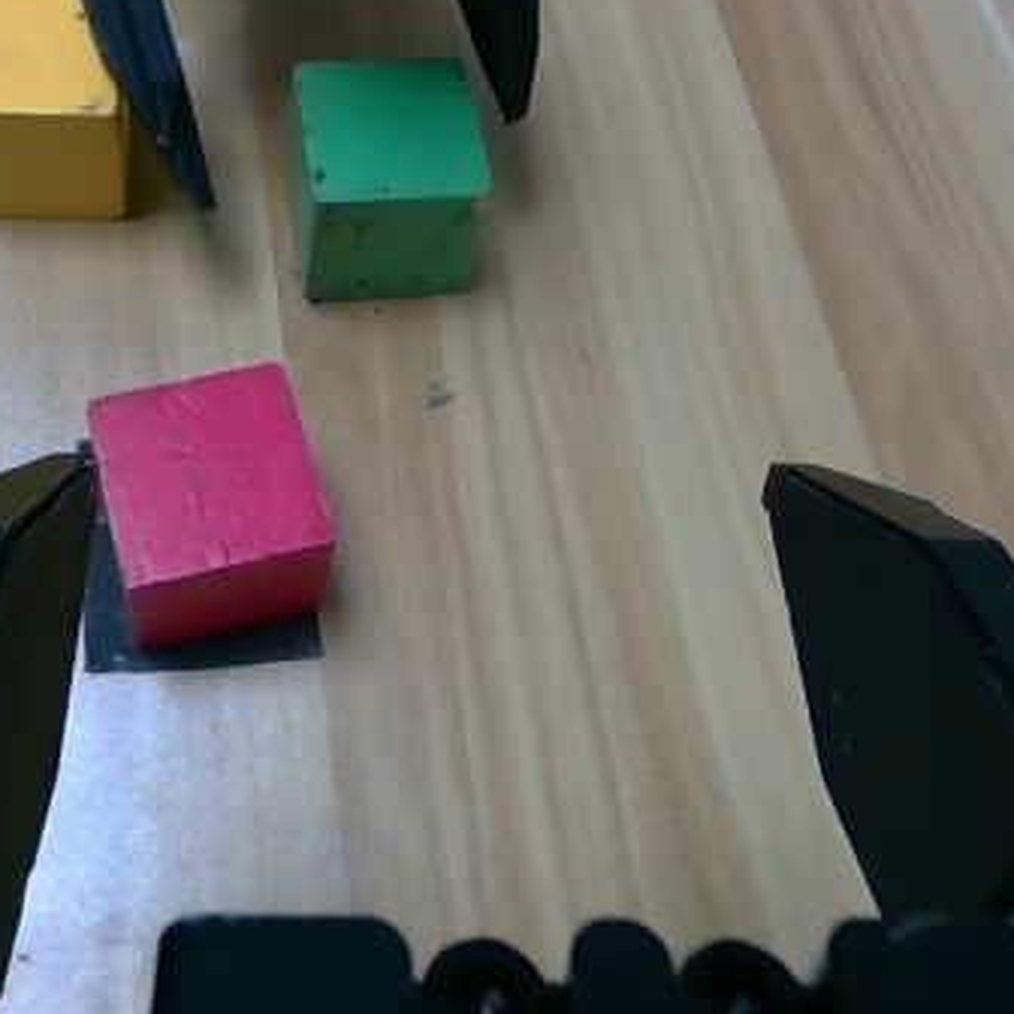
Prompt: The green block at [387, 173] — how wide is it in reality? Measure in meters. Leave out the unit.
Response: 0.045

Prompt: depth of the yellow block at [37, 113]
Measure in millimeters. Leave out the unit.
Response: 270

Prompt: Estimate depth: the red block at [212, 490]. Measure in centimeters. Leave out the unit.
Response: 23.1

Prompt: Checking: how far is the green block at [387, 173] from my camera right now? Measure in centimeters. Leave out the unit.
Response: 27.2

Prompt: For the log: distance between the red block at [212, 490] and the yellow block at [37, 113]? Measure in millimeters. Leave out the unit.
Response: 103

